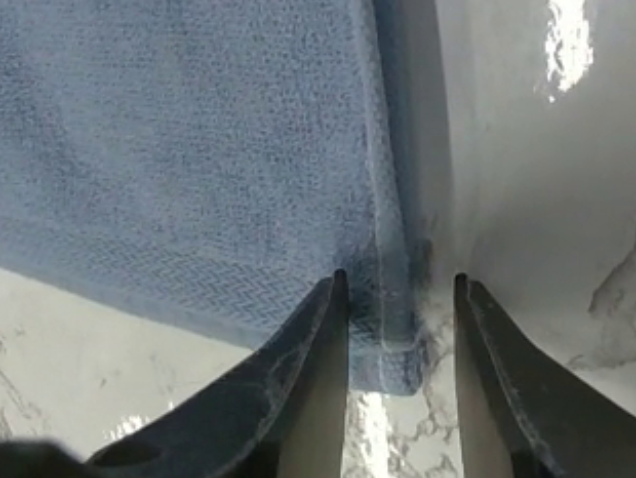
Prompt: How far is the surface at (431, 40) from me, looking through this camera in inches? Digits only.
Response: 5.2

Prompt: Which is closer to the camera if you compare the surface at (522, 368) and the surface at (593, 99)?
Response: surface at (522, 368)

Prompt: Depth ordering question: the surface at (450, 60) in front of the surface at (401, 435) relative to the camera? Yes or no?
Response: yes

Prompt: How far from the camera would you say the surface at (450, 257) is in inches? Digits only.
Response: 5.9

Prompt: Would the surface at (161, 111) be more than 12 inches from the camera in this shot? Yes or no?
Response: no

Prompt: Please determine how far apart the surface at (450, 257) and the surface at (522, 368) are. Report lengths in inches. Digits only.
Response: 2.1

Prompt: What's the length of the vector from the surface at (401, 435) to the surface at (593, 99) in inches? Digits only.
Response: 3.7

